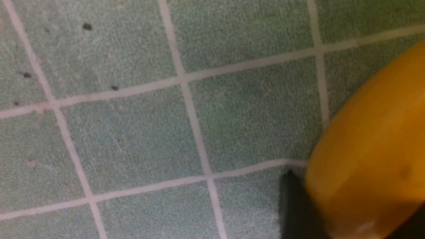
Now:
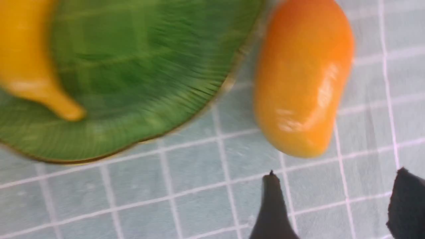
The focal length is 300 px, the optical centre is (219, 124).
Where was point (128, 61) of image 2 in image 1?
out of view
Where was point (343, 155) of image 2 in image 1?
out of view
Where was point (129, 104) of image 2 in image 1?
out of view
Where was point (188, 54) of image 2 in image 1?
out of view
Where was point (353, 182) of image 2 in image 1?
out of view
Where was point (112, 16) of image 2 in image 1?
out of view
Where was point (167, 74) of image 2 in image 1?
out of view
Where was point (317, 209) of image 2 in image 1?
out of view
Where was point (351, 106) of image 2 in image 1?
out of view
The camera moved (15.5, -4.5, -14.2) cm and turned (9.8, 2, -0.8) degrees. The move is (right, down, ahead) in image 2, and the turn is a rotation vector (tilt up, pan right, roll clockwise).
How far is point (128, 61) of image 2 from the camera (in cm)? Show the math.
In image 1: out of view, so can't triangulate
Depth ≈ 24.9 cm
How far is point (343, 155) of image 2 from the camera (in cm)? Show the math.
In image 1: out of view, so can't triangulate
Depth ≈ 26.4 cm
